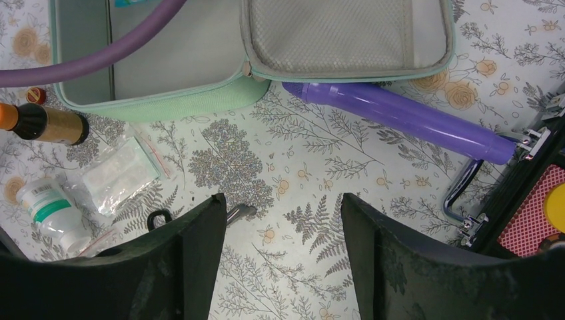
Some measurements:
From the wrist camera, does the purple tube @ [383, 107] show up left or right of the gripper?
right
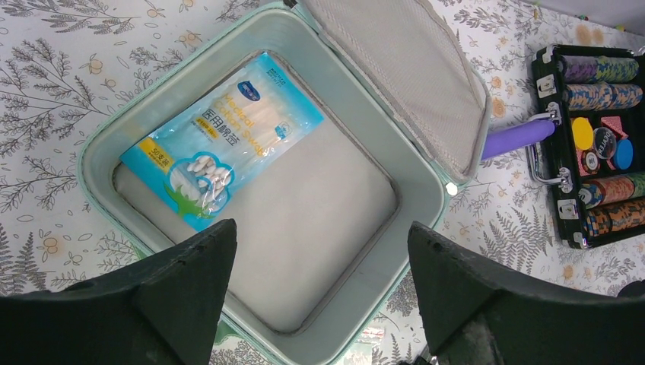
From the wrist camera, does the packet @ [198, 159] show up left or right of the gripper?
left
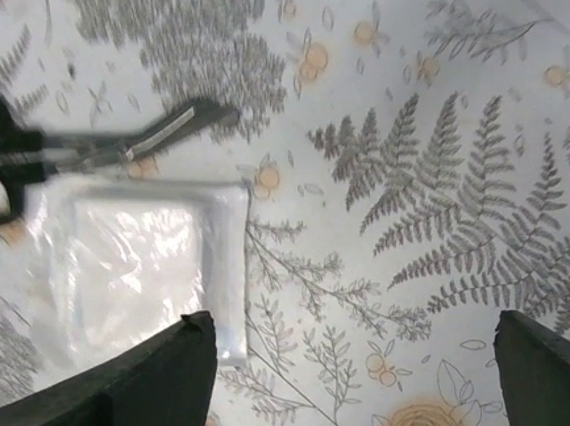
From the wrist camera, does the scissors @ [17, 146] show up left or right of the gripper?
left
